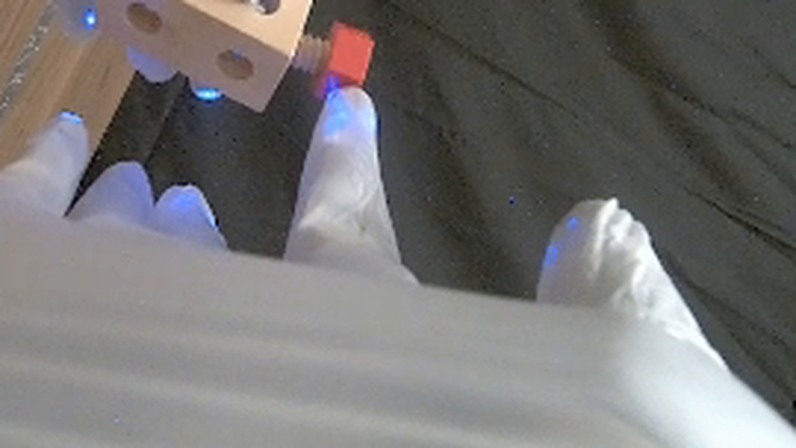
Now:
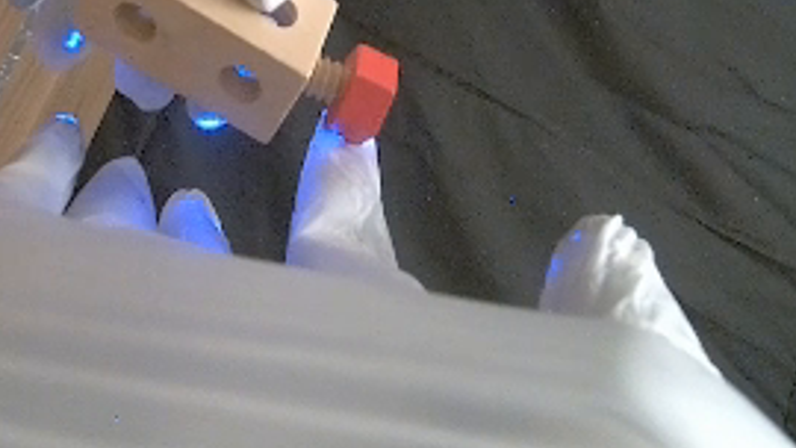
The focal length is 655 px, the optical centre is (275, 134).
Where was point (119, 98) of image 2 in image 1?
[137, 77]
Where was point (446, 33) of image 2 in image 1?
[468, 11]
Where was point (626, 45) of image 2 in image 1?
[651, 27]
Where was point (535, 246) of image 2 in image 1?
[548, 224]
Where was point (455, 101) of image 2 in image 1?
[474, 79]
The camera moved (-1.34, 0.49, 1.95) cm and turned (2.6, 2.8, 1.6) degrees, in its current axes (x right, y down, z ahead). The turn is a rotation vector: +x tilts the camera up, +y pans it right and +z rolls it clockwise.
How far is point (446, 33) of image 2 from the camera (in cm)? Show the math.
Same point in image 1: (468, 11)
Lens distortion: small, but non-square pixels can throw off triangulation
Estimated depth ≈ 73.9 cm
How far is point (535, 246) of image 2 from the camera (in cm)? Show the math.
Same point in image 1: (548, 224)
Lens distortion: small, but non-square pixels can throw off triangulation
Estimated depth ≈ 70.7 cm
